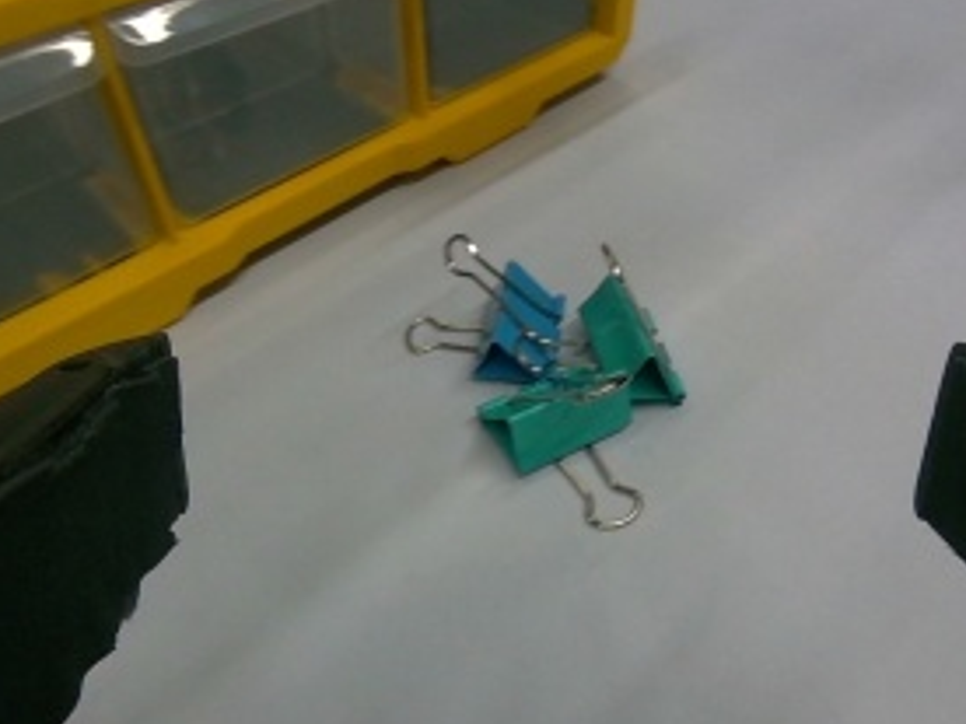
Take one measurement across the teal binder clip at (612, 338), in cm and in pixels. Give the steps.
Real span ≈ 2.2 cm
Edges: (592, 349), (651, 319)
Span in pixels = sqrt((651 - 592)^2 + (349 - 319)^2) = 66 px
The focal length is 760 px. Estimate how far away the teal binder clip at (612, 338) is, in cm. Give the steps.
Depth = focal length * real span / span in pixels = 760 * 2.2 / 66 = 25.3 cm
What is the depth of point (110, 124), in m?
0.240
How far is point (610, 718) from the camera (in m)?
0.187
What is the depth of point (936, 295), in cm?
28.8
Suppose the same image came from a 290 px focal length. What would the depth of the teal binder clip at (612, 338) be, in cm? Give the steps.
Depth = focal length * real span / span in pixels = 290 * 2.2 / 66 = 9.7 cm
